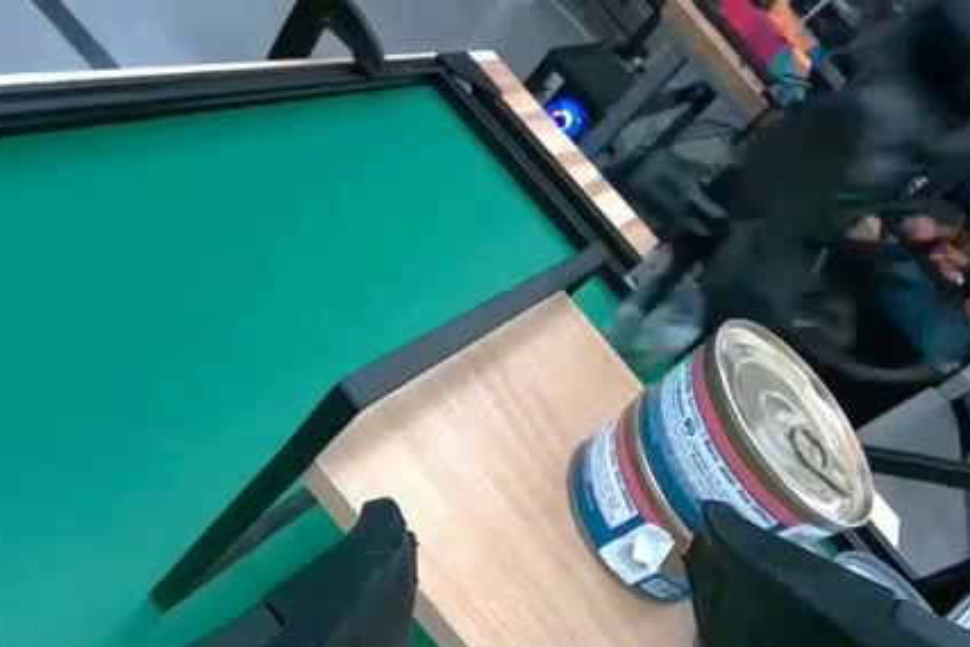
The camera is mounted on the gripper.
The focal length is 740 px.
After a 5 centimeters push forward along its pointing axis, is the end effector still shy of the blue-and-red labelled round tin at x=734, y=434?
Yes
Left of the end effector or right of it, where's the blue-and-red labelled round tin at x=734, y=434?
Right
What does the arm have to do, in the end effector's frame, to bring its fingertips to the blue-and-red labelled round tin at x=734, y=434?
Right: 7.3 centimeters, then down: 3.4 centimeters, then forward: 13.1 centimeters
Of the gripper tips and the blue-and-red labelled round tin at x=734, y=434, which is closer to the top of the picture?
The blue-and-red labelled round tin at x=734, y=434
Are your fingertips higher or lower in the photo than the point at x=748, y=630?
Higher
